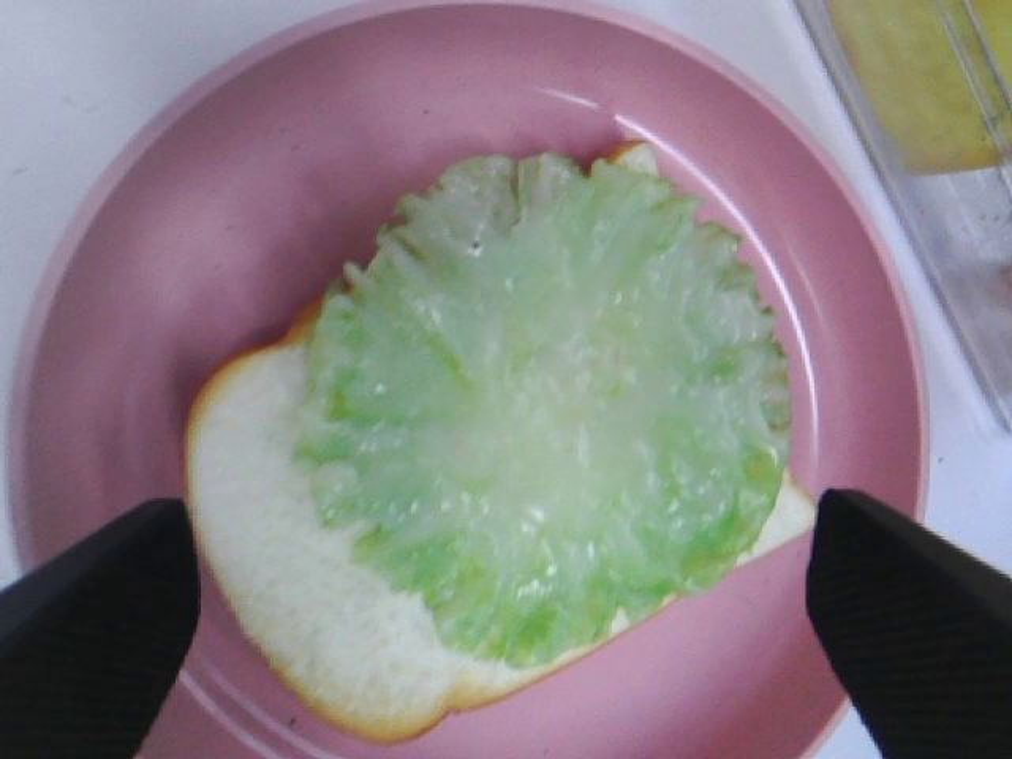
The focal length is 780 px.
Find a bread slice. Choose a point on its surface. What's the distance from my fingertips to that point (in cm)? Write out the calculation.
Where the fingertips would meet: pixel (502, 549), depth ≈ 12.1 cm
Bread slice: pixel (350, 641), depth ≈ 17.2 cm
Ahead = object depth − fingertip depth = 17.2 − 12.1 = 5.1 cm
Right of the fingertips ≈ -3.3 cm
Down from the fingertips ≈ 3.3 cm
Distance = √(ahead² + right² + down²) = √(5.1² + (-3.3)² + 3.3²) = 6.9 cm
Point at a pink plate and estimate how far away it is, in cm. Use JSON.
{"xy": [230, 212], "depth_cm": 17.7}
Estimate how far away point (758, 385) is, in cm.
19.1
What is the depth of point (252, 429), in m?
0.16
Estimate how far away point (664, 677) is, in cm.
21.3
